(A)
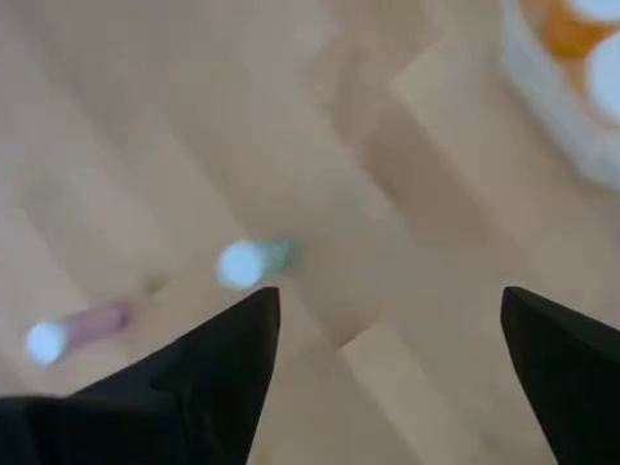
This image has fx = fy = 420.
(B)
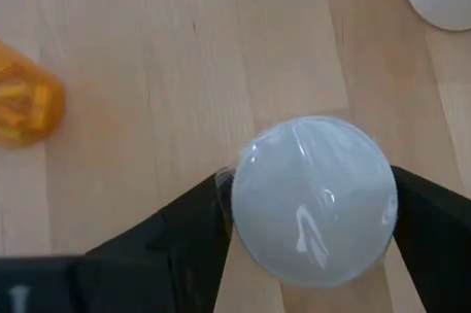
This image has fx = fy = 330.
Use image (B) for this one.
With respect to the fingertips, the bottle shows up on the left side of the frame.
